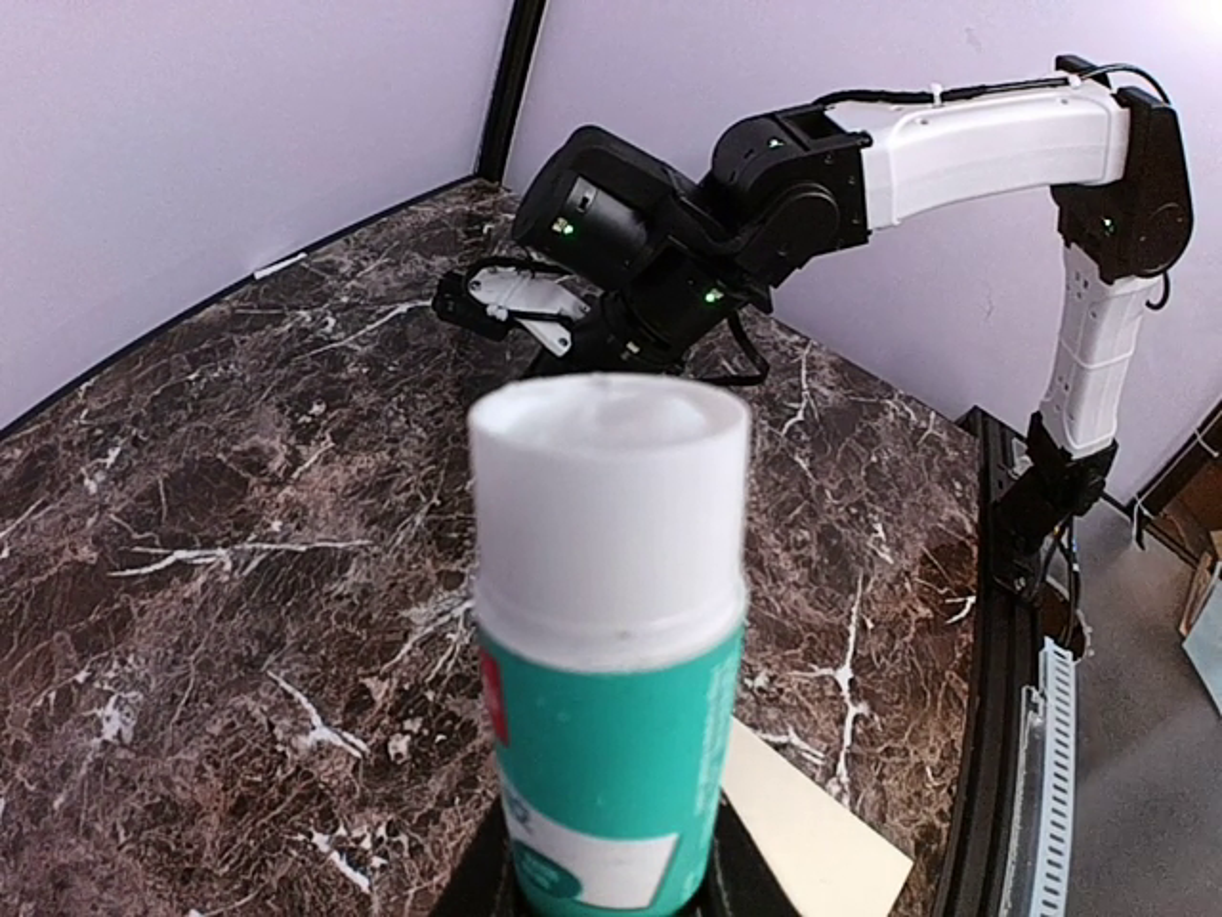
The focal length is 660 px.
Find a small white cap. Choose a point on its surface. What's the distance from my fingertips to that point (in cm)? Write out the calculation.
Where the fingertips would meet: pixel (610, 809), depth ≈ 9.2 cm
Small white cap: pixel (608, 476), depth ≈ 4.1 cm
Forward = object depth − fingertip depth = 4.1 − 9.2 = -5.1 cm
Right of the fingertips ≈ -0.2 cm
Down from the fingertips ≈ -5.3 cm
Distance = √(forward² + right² + down²) = √((-5.1)² + (-0.2)² + (-5.3)²) = 7.4 cm
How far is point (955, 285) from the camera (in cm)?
67.4
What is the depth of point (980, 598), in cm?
50.0
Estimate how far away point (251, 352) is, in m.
0.47
